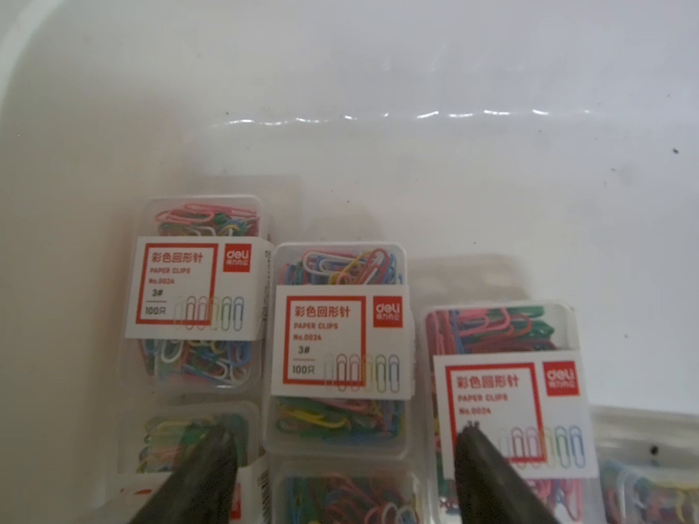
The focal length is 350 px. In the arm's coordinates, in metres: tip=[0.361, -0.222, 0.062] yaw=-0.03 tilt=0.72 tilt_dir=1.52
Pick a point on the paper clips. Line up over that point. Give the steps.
Paper clips: pixel (338, 349)
Going straight down, the gripper lands at: (346, 428)
Offset right in the picture ~ -0.003 m
Offset up in the picture ~ 0.024 m
Picture right, in the arm's axes = (cos(yaw), sin(yaw)) = (cos(-0.03), sin(-0.03)) = (1.000, -0.030)
Picture up, in the arm's axes = (-sin(yaw), cos(yaw)) = (0.030, 1.000)
Move = offset right * picture right + offset up * picture up = -0.003 * (1.000, -0.030) + 0.024 * (0.030, 1.000) = (-0.002, 0.024) m
Target = tip + move = (0.361, -0.222) + (-0.002, 0.024) = (0.359, -0.198) m
Distance to move = sqrt((-0.002)**2 + 0.024**2) = 0.024 m
Lined up before moving (within 0.02 m)? 0.024 >= 0.02, so no
